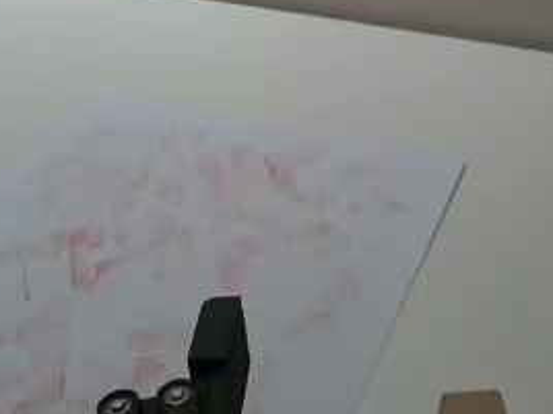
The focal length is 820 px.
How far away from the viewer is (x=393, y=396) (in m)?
0.30

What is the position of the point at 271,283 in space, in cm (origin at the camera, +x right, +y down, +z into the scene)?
(-0.1, 3.1, 35.1)

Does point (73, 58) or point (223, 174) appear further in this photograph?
point (73, 58)

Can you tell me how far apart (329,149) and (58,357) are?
166 millimetres

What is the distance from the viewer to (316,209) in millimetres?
386

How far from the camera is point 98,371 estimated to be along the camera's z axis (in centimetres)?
32.2

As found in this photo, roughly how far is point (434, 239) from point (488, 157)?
0.07 m

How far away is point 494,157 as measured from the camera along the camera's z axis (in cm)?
40.5

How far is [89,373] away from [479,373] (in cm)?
14.5

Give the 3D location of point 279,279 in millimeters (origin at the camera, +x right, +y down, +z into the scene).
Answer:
(2, 30, 353)

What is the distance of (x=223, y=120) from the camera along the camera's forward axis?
1.468 ft

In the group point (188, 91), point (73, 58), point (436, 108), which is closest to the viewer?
point (436, 108)

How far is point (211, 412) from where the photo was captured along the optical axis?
0.520 feet

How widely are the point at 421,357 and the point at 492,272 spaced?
5.6 centimetres

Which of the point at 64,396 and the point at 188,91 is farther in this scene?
the point at 188,91

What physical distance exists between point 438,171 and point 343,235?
0.07m

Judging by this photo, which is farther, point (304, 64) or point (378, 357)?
point (304, 64)

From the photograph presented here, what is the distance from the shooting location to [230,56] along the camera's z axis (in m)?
0.50

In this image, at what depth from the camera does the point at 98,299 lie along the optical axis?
351 millimetres

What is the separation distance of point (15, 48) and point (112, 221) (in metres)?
0.20

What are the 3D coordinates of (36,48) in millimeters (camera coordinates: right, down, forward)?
(-150, -101, 528)

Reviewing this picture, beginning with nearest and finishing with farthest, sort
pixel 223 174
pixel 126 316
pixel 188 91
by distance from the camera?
pixel 126 316, pixel 223 174, pixel 188 91

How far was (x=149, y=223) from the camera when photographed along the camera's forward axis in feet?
1.27
